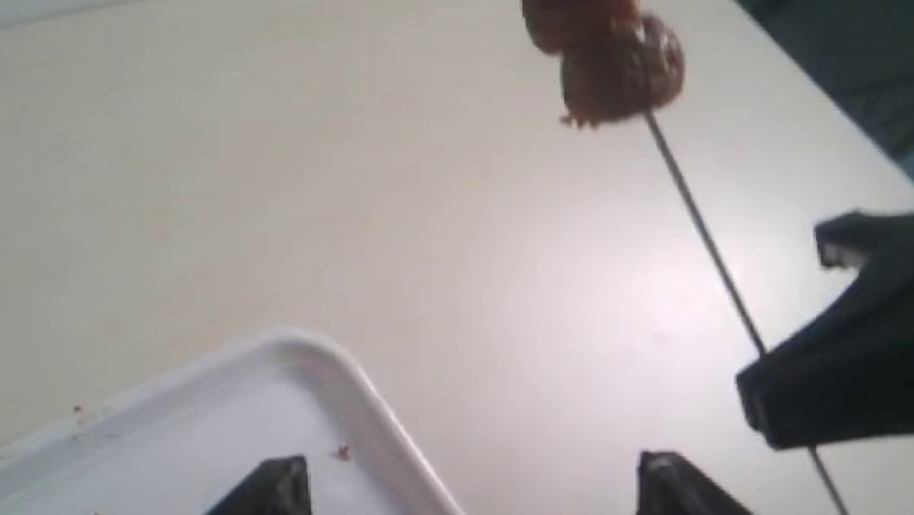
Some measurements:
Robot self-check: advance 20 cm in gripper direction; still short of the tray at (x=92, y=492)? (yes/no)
No.
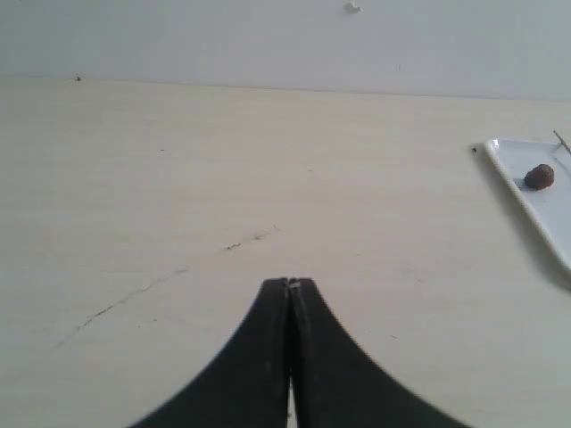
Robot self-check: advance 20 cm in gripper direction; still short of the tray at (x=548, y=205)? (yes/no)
Yes.
